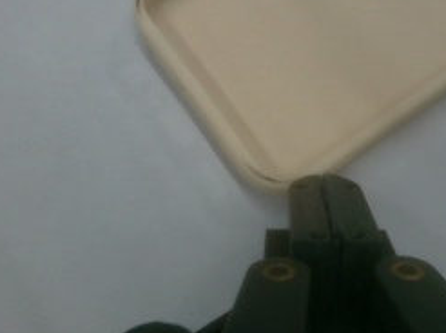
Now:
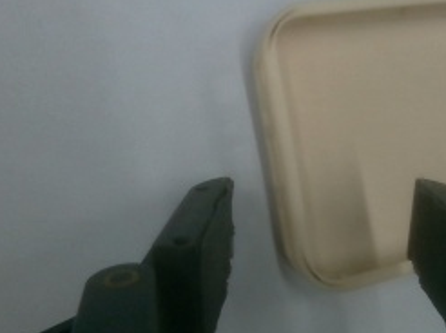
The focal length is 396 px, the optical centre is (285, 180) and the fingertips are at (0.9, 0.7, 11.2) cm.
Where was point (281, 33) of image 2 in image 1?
[150, 2]
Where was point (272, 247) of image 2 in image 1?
[229, 179]
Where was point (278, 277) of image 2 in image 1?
[246, 204]
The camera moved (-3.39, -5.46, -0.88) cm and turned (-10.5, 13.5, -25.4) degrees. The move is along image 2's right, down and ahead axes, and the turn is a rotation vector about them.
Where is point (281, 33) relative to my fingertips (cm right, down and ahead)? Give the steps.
Same point in image 1: (150, 2)
Lens distortion: small
Corrected for the turn = (150, 2) rotated by (10.5, -13.5, 25.4) degrees = (146, -192)
Shift in y = -192 - 33 = -225 px
Pixels from centre = -192 - 180 = -372 px
Depth = (focal length * move down - pixels from centre * move ahead) / shift = (396 * (-5.46) - (-372) * (-0.88)) / (-225) = (-2162.16 - 327.36) / (-225) = -2489.52 / (-225) = 11.1 cm
Right of the camera = (x - centre x) * depth / focal length = (281 - 285) * 11.1 / 396 = -0.1 cm
Down from the camera = (y - centre y) * depth / focal length = (33 - 180) * 11.1 / 396 = -4.1 cm
From the fingertips = (right, down, depth) - fingertips = (-0.1, -4.1, 11.1) - (0.9, 0.7, 11.2) = (-1.0, -4.8, -0.1) cm
If I closed now, would that point be between the fingertips? no
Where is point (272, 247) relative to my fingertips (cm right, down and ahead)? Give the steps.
Same point in image 1: (229, 179)
Lens distortion: small
Corrected for the turn = (229, 179) rotated by (10.5, -13.5, 25.4) degrees = (152, 57)
Shift in y = 57 - 247 = -190 px
Pixels from centre = 57 - 180 = -123 px
Depth = (focal length * move down - pixels from centre * move ahead) / shift = (396 * (-5.46) - (-123) * (-0.88)) / (-190) = (-2162.16 - 108.24) / (-190) = -2270.4 / (-190) = 11.9 cm
Right of the camera = (x - centre x) * depth / focal length = (272 - 285) * 11.9 / 396 = -0.4 cm
Down from the camera = (y - centre y) * depth / focal length = (247 - 180) * 11.9 / 396 = 2.0 cm
From the fingertips = (right, down, depth) - fingertips = (-0.4, 2.0, 11.9) - (0.9, 0.7, 11.2) = (-1.3, 1.3, 0.7) cm
If I closed now, would that point be between the fingertips? maybe
